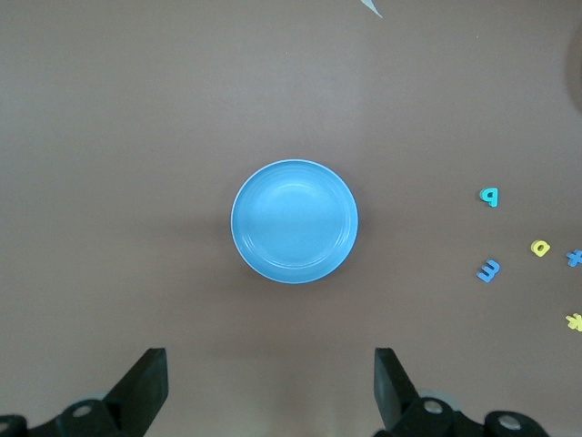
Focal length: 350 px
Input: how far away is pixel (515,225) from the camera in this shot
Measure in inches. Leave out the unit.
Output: 23.1
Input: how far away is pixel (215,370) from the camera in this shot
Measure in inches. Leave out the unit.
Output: 24.7
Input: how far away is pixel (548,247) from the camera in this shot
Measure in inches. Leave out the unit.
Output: 23.3
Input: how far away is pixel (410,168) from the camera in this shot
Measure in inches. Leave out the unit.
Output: 22.2
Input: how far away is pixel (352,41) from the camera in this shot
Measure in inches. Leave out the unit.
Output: 20.6
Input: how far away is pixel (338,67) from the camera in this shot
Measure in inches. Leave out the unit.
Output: 20.8
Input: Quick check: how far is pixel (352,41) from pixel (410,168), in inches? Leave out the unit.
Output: 8.4
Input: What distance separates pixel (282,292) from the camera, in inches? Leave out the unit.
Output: 23.6
